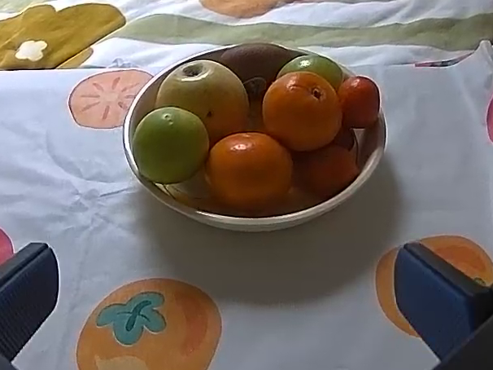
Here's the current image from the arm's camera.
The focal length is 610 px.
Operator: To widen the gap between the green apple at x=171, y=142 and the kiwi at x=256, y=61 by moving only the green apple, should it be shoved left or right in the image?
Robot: left
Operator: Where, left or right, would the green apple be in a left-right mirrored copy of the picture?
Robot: right
